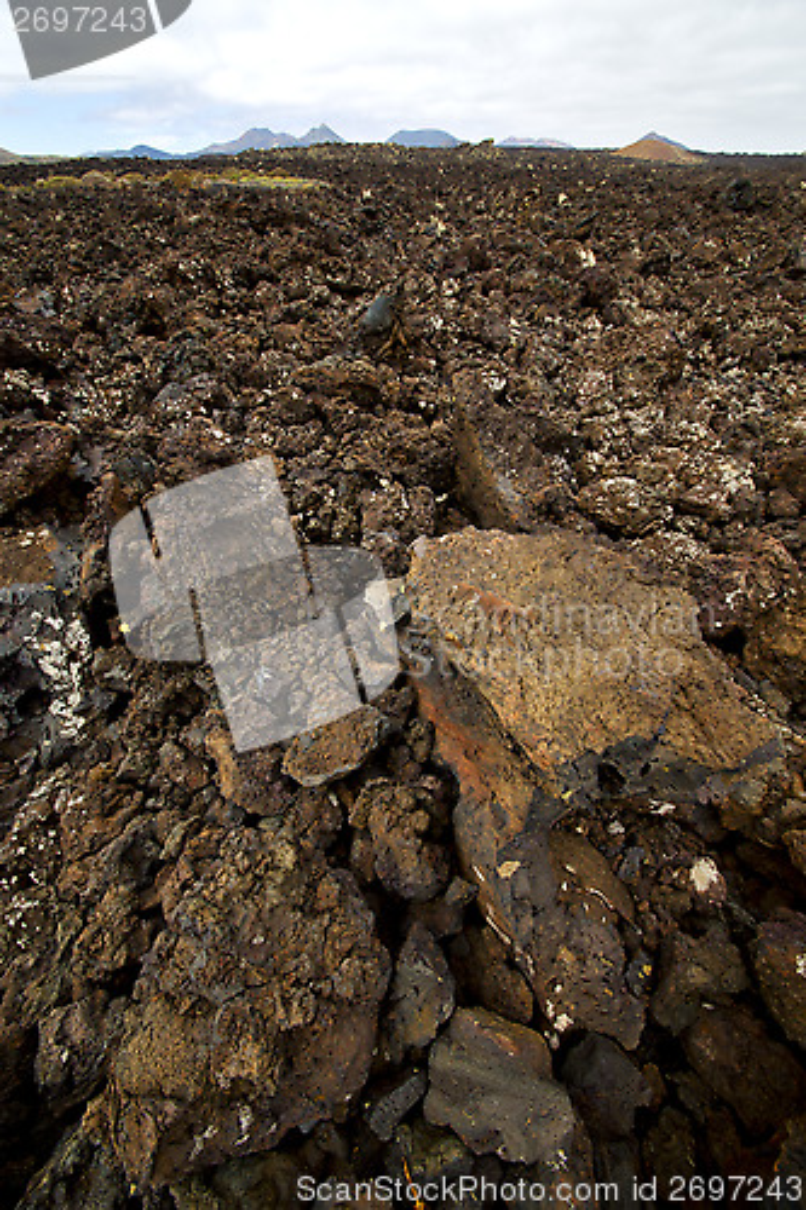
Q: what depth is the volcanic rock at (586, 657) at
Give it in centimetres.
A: 94.1 cm
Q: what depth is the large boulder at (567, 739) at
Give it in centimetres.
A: 90.4 cm
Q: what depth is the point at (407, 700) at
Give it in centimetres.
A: 108.5 cm
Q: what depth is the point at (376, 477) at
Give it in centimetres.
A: 139.6 cm
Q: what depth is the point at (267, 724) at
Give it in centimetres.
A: 108.2 cm
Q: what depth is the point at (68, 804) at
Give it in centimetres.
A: 116.3 cm
